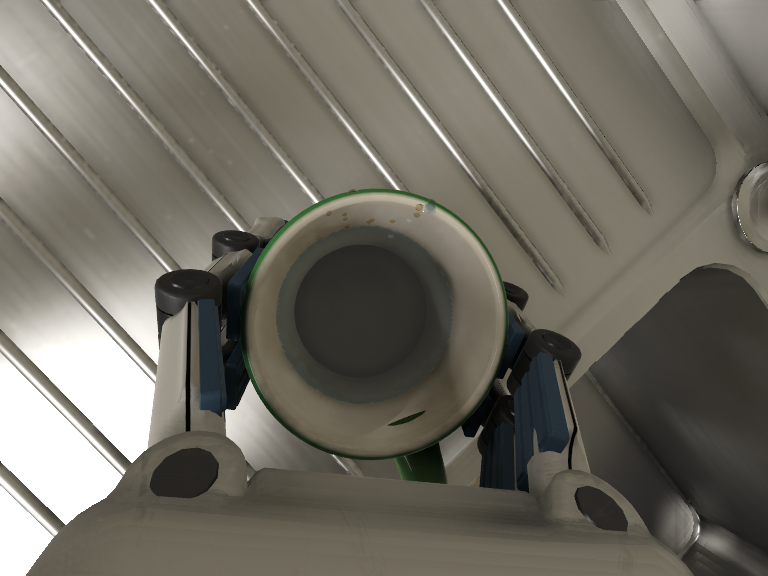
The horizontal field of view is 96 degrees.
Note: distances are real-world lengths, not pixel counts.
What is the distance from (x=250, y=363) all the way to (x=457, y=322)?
0.079m

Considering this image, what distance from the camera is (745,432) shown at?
0.364 m

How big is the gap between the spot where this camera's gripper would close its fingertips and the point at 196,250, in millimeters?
117

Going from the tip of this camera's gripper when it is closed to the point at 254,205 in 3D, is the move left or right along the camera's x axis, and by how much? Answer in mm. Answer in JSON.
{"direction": "left", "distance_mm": 70}

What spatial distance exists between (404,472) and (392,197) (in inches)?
3.46

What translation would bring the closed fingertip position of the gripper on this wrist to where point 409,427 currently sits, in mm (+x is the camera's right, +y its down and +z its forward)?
(15, 39, -37)

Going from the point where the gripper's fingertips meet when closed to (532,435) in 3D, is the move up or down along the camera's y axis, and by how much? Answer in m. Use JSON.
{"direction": "down", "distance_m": 0.027}

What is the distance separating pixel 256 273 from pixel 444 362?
8.0 centimetres

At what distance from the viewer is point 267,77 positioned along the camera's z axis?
0.676 feet

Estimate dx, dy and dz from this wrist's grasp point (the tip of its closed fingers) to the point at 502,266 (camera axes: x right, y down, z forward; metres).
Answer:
(0.086, -0.020, 0.080)

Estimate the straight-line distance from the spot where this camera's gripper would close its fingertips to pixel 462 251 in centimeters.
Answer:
5.1

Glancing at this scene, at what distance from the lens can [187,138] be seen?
199mm

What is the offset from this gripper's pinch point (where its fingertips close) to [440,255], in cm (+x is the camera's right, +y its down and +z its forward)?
(2.9, -1.9, -1.6)

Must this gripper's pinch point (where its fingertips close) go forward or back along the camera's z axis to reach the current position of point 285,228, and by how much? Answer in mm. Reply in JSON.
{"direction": "back", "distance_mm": 52}

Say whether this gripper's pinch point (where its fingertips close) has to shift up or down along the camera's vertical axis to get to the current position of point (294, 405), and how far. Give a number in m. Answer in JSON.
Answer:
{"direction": "down", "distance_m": 0.029}

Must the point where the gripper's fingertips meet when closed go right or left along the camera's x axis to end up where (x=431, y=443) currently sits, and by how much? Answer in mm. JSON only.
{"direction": "right", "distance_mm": 21}

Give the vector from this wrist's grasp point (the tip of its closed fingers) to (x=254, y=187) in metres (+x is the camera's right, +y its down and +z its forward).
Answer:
(-0.070, -0.066, 0.056)

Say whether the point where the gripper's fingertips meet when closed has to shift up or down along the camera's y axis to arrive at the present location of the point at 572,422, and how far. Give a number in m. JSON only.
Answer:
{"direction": "down", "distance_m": 0.023}

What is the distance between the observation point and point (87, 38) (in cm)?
19.0

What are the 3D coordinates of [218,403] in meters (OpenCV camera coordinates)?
(-0.029, 0.020, 0.061)
